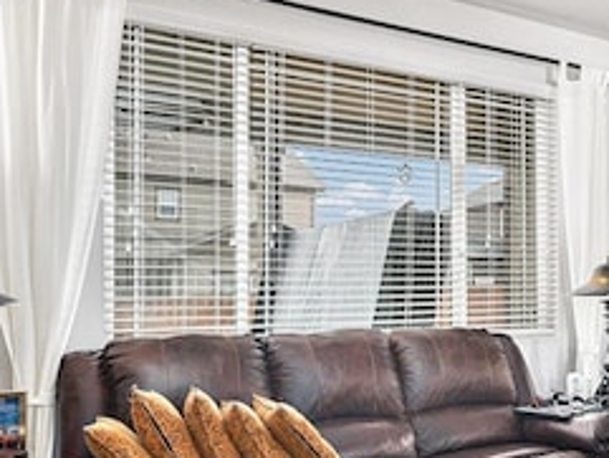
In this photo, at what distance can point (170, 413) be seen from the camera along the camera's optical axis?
8.91ft

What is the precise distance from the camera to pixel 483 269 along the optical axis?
4122 millimetres

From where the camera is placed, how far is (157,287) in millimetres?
3487

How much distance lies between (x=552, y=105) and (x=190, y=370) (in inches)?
97.6

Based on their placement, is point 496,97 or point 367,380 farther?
point 496,97

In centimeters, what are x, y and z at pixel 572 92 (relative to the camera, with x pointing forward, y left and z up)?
(424, -151, 79)

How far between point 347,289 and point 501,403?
0.92 metres

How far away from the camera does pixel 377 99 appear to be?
3.93m

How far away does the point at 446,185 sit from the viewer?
160 inches

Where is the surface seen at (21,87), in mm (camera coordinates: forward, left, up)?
(3233, 982, 511)

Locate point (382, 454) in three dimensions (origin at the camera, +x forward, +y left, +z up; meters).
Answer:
(3.23, -0.33, -0.94)

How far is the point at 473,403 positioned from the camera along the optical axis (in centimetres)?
359

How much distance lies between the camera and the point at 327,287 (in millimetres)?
3763

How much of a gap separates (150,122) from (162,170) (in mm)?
201

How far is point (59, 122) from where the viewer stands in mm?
3276

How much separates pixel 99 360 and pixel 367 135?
1.58 meters

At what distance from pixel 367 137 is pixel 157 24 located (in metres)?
1.04

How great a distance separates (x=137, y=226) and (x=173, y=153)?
1.12 feet

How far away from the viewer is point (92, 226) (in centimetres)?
331
